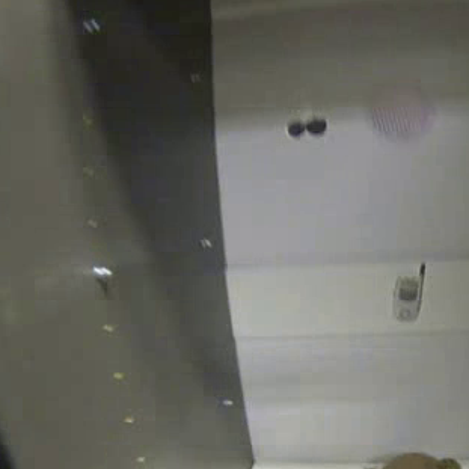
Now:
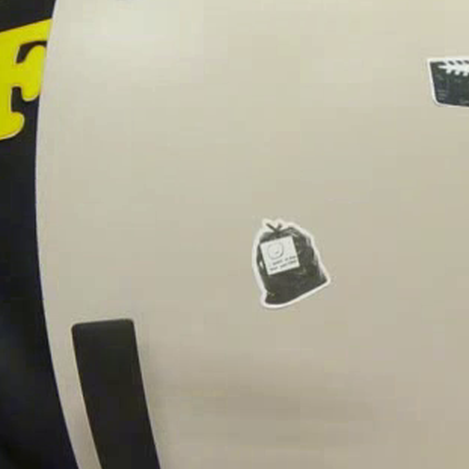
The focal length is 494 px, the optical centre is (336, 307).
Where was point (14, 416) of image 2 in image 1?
out of view
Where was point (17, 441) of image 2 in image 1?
out of view
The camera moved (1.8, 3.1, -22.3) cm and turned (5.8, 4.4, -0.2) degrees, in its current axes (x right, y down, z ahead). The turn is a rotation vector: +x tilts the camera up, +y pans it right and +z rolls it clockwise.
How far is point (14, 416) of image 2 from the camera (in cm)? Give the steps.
Same point in image 1: out of view, so can't triangulate
Depth by eye ≈ 75.4 cm
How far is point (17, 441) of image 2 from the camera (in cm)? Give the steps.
Same point in image 1: out of view, so can't triangulate
Depth by eye ≈ 75.9 cm
